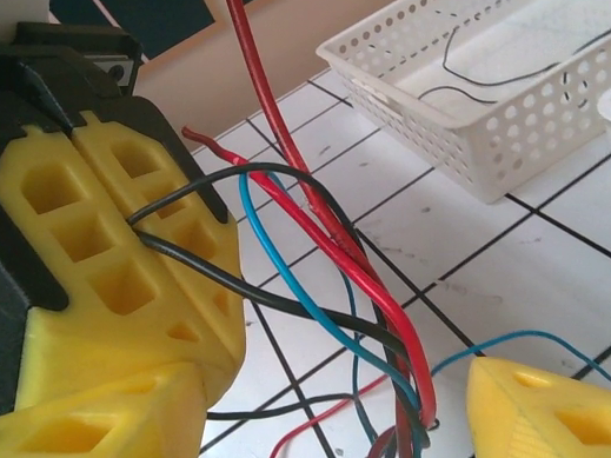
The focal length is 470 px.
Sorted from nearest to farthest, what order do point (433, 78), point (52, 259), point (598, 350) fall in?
point (52, 259) → point (598, 350) → point (433, 78)

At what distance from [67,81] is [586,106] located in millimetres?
326

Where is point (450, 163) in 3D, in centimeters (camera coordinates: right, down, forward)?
(11.0, -5.0, 34.7)

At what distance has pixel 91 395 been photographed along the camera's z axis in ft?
0.26

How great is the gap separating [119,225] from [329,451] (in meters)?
0.21

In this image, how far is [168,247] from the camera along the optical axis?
0.10 m

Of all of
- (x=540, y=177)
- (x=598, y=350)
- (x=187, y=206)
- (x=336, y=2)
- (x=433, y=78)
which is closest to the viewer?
(x=187, y=206)

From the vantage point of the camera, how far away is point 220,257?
0.11m

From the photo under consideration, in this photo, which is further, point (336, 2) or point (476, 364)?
point (336, 2)

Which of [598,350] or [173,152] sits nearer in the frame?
[173,152]

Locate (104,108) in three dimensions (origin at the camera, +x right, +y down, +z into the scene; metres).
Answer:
(-0.046, -0.028, 0.107)

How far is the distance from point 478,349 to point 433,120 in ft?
0.48

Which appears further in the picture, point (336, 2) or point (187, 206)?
point (336, 2)

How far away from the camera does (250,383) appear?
1.038ft

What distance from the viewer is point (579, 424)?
70mm

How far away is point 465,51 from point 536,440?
20.43 inches

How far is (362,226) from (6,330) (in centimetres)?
31.6

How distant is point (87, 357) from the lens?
0.08 metres

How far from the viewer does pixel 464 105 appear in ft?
1.42

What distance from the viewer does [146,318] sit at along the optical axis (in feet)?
0.29

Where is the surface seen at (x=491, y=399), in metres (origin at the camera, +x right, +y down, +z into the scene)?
(0.033, 0.030, 0.081)

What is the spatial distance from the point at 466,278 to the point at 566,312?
0.06 meters

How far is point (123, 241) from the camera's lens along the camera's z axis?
9.3 centimetres
